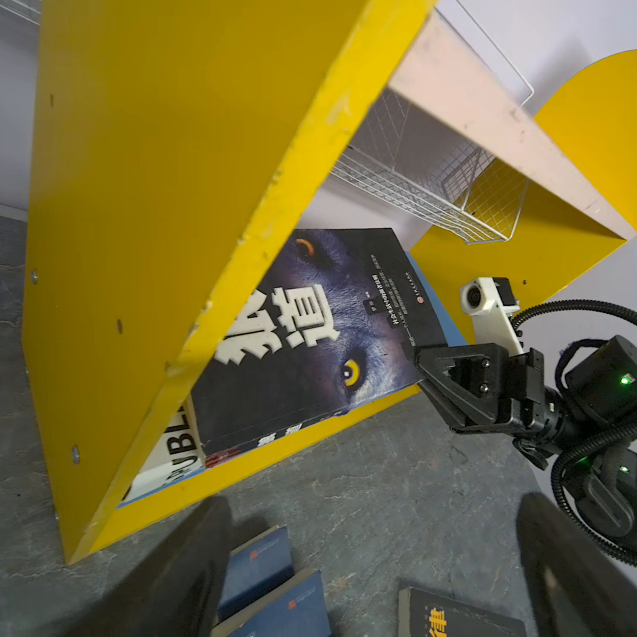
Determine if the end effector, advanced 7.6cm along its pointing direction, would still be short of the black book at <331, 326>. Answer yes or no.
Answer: Yes
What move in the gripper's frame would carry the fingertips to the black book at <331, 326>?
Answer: 2.4cm to the left, 4.2cm down, 17.8cm forward
